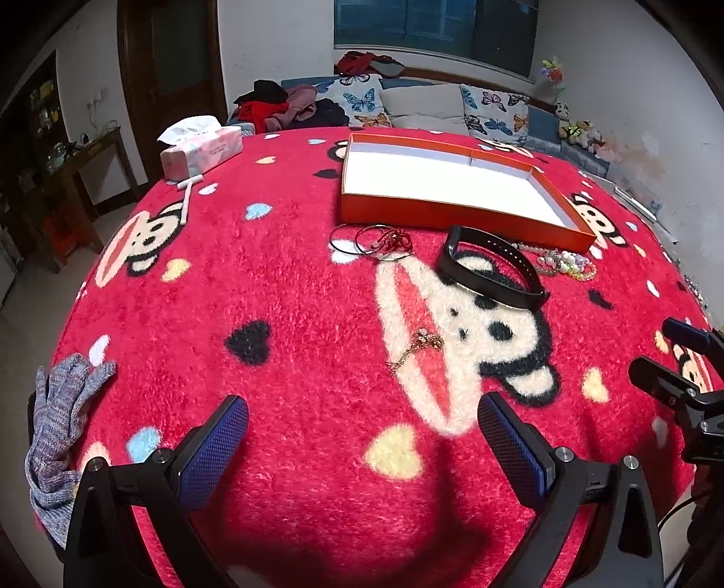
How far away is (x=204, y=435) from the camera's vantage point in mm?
79

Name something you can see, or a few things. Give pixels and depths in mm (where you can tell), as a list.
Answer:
- red knot (376,242): 228 mm
- grey glove (57,430)
- tissue box (202,147): 310 mm
- small gold chain (416,344)

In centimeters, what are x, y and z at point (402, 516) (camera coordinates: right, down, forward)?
(2.0, 10.0, 11.1)

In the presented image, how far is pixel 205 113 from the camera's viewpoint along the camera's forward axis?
1.444 metres

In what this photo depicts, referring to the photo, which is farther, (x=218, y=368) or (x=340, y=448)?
(x=218, y=368)

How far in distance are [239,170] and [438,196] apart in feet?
0.930

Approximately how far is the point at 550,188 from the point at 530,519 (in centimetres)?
41.5

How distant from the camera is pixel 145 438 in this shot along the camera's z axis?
12.3cm

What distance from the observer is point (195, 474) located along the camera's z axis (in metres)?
0.064

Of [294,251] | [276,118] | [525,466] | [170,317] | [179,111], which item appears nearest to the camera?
[525,466]

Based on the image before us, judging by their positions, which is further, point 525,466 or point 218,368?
point 218,368

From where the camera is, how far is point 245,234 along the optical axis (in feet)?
0.793

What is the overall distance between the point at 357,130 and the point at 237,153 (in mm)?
234

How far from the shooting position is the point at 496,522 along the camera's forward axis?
0.104 metres

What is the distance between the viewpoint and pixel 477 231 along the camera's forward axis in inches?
8.87

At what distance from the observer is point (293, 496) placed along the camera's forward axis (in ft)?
0.380

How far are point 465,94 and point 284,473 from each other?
7.078 ft

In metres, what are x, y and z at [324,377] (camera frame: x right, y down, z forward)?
(-0.022, 0.036, 0.157)
